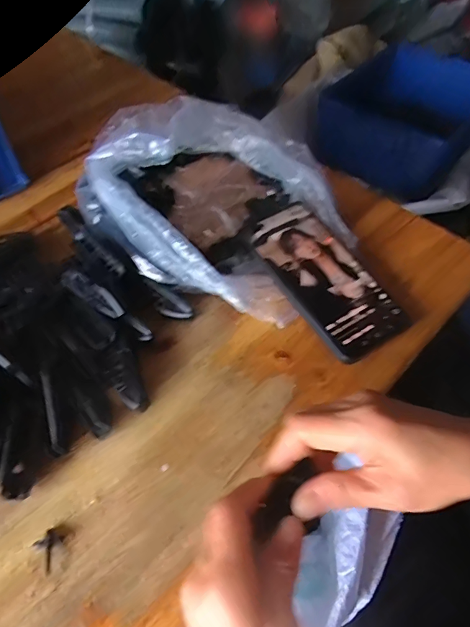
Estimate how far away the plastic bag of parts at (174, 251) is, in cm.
42.2
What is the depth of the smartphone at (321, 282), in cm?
39.8
